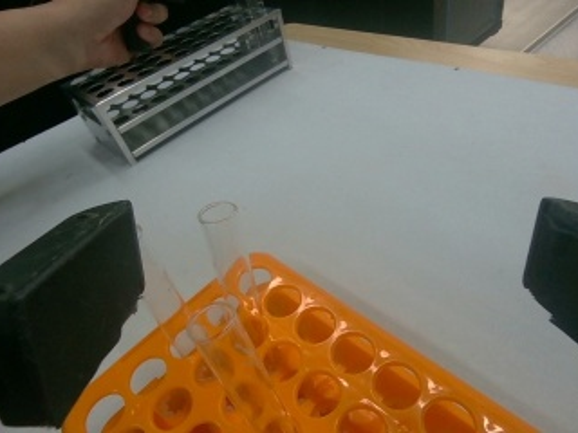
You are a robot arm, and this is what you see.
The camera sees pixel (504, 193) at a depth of 27.7 cm.
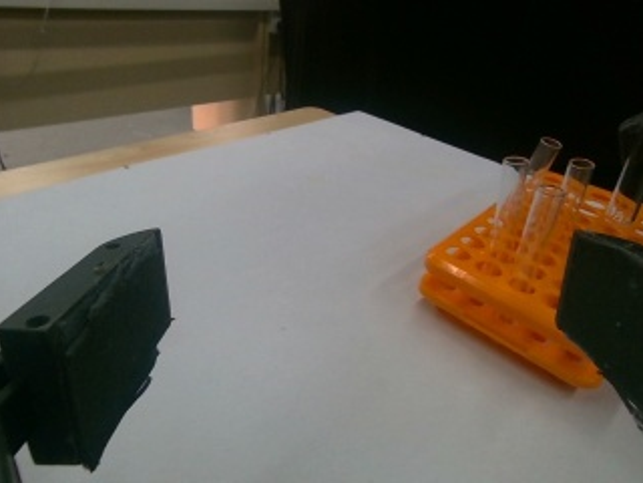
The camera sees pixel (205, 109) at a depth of 225.1 cm.
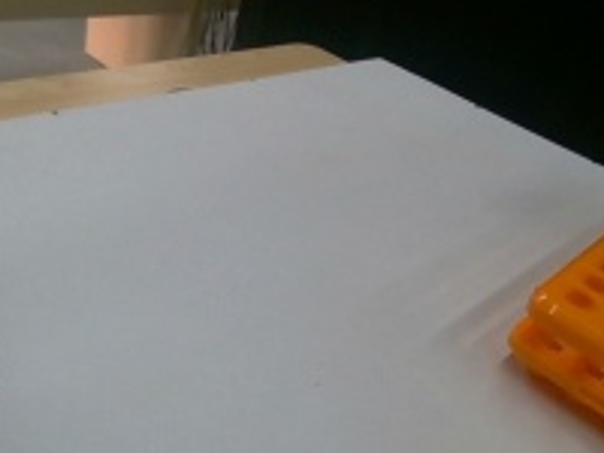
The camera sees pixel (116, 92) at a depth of 55.8 cm.
